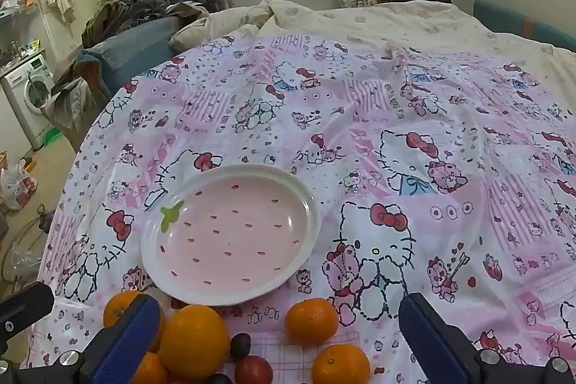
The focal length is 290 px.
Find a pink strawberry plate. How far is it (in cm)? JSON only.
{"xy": [221, 241], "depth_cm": 32.4}
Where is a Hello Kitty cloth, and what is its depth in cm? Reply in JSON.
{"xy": [457, 186], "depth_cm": 31.3}
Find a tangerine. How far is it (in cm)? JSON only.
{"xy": [342, 366], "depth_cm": 18.4}
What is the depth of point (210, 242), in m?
0.33
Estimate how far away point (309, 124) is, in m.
0.47
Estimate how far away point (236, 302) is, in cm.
23.9
